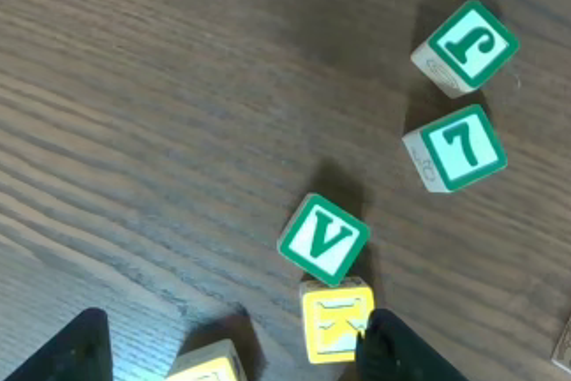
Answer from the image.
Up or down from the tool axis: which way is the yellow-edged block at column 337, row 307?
You'd move down.
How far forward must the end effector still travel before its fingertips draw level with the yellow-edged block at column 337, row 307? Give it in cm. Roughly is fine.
It's 12 centimeters.
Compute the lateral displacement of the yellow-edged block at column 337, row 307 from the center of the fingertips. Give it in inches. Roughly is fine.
Around 2 inches right.
